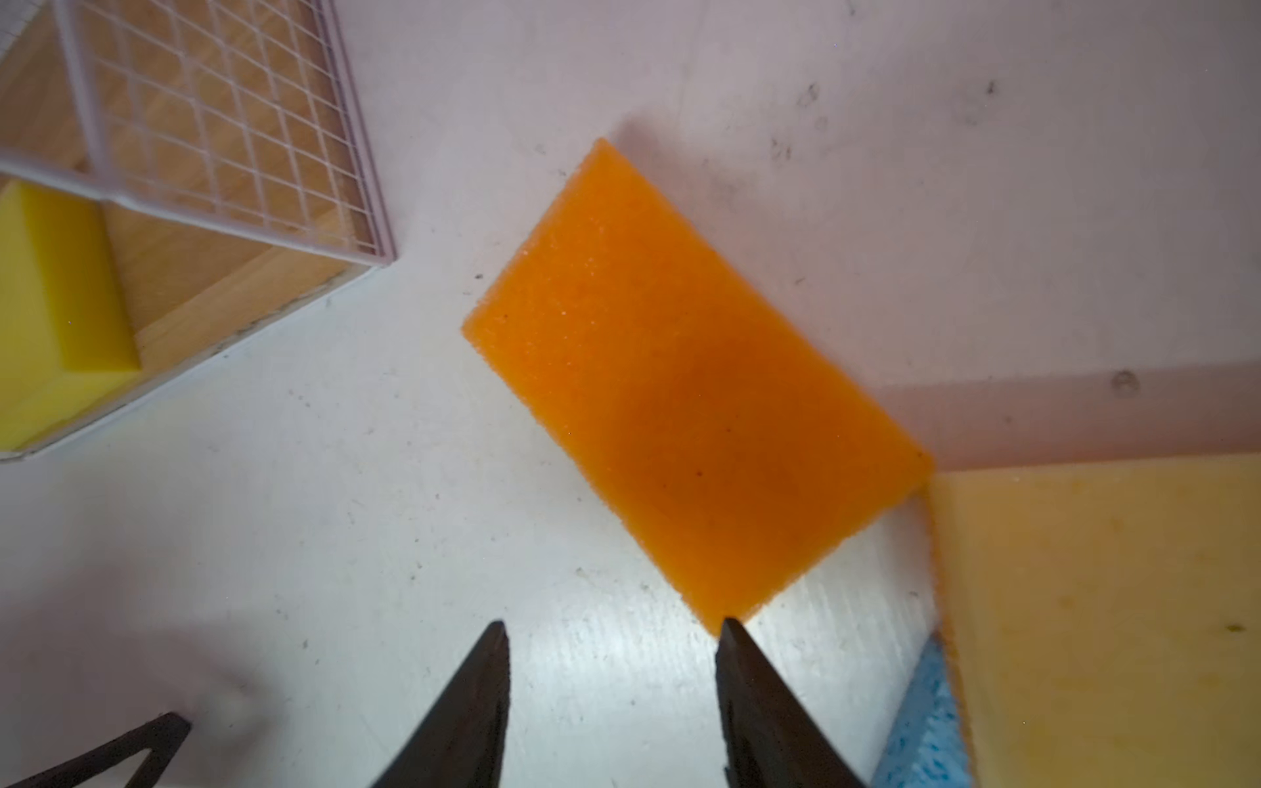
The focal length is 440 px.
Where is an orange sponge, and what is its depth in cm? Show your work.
Pixel: (724, 438)
Endpoints: (522, 246), (827, 551)
Span in the image = √((827 - 522)² + (551 - 246)²) = 431 px
Actual span ≈ 11.5 cm
Distance from the camera = focal length · actual span / span in the image = 440 · 11.5 / 431 = 11.7 cm
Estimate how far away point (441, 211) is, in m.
0.163
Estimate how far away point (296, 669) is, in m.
0.208
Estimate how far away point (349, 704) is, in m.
0.197
